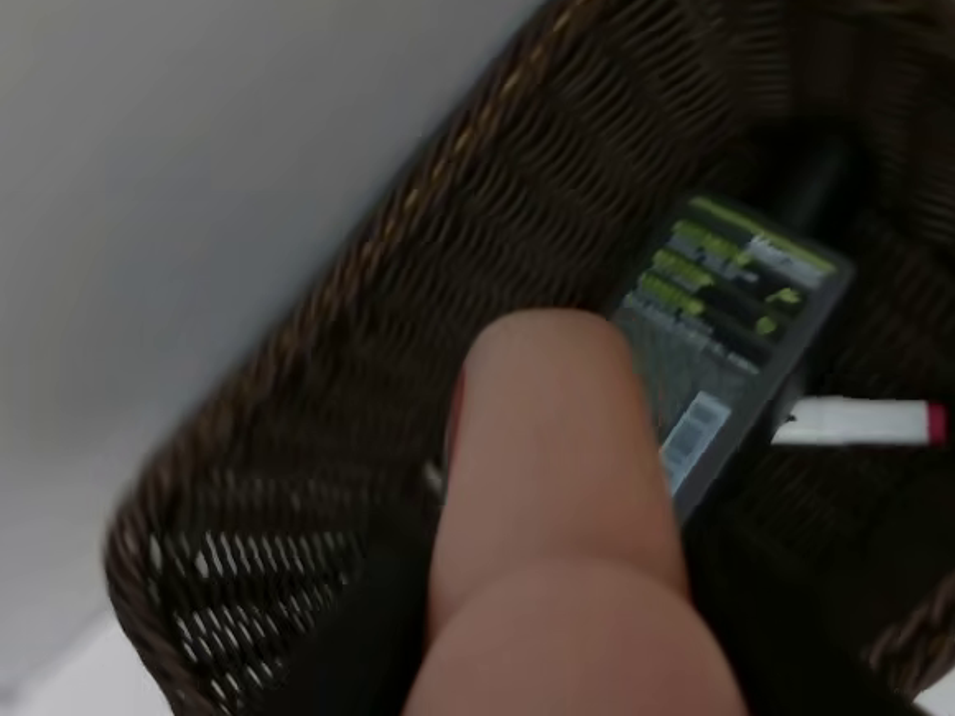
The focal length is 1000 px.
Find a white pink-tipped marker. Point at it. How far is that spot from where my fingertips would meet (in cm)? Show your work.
Where the fingertips would meet: pixel (564, 571), depth ≈ 12.4 cm
White pink-tipped marker: pixel (858, 422), depth ≈ 31.6 cm
Ahead = object depth - fingertip depth = 31.6 - 12.4 = 19.2 cm
Right of the fingertips ≈ 9.8 cm
Down from the fingertips ≈ 0.0 cm
Total distance = √(ahead² + right² + down²) = √(19.2² + 9.8² + 0.0²) = 21.6 cm
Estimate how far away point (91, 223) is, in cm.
27.2
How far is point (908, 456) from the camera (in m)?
0.323
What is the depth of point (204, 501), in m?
0.328
